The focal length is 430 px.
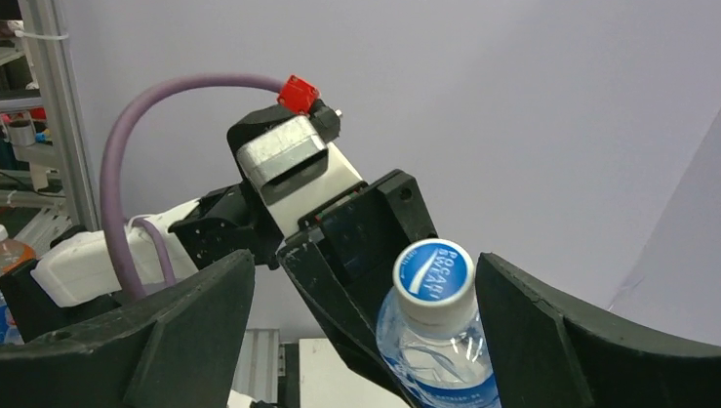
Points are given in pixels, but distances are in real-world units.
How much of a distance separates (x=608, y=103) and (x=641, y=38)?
0.10m

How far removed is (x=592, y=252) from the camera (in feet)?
2.77

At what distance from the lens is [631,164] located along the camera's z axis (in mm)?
742

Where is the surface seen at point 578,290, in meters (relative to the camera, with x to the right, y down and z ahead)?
(0.470, 0.187, 0.895)

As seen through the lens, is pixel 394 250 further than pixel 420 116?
No

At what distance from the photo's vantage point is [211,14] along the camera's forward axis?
1.773ft

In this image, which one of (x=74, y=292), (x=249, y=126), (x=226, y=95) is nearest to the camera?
(x=249, y=126)

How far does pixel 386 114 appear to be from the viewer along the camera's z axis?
2.090 ft

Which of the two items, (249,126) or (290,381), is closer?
(249,126)

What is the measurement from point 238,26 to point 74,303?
14.70 inches

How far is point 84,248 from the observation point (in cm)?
39.5

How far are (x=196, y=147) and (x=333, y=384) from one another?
471 millimetres

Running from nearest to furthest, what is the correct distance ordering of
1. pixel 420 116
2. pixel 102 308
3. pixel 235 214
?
1. pixel 235 214
2. pixel 102 308
3. pixel 420 116

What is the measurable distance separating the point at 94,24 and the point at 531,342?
62.7 centimetres

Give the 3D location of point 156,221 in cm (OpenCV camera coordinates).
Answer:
(-17.9, 1.5, 37.5)

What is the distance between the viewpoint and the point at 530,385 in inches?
3.76

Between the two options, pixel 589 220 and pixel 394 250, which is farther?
pixel 589 220

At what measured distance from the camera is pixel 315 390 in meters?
0.75

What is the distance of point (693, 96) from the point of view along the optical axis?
0.69 metres

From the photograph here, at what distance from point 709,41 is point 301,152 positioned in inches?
29.52

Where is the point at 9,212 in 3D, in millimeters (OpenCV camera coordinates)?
(-897, 21, 1095)

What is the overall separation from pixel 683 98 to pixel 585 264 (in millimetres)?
354

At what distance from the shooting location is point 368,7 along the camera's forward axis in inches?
21.96
